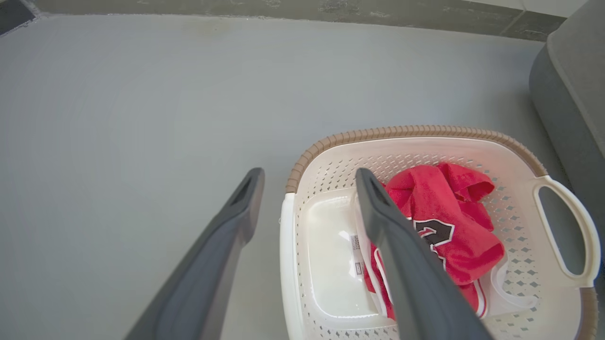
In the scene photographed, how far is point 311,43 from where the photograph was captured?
0.39 metres

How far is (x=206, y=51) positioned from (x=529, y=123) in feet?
1.88

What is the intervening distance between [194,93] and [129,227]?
0.662ft

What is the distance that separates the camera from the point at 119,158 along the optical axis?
29.9 cm

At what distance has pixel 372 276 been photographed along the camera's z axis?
27.3 centimetres

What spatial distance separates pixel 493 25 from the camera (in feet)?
1.45

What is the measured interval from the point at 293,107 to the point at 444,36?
0.34 metres

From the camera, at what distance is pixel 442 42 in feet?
1.40

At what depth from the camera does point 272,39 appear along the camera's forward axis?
1.270ft

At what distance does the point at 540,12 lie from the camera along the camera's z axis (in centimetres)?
39.7

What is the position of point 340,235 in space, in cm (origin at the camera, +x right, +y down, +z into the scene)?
(5.0, 9.6, 30.6)

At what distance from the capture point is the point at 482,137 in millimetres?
248

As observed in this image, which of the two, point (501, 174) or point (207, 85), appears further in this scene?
point (207, 85)

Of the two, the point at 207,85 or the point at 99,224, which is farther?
the point at 207,85

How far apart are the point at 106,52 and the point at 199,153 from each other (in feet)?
0.76

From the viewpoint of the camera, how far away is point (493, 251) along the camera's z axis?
229 mm

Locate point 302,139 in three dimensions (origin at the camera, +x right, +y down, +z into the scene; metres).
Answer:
(0.001, -0.035, 0.346)

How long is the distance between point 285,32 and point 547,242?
452 mm

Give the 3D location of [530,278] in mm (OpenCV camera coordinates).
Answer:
(252, 128, 240)

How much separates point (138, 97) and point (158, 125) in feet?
0.19

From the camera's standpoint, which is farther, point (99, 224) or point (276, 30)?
point (276, 30)
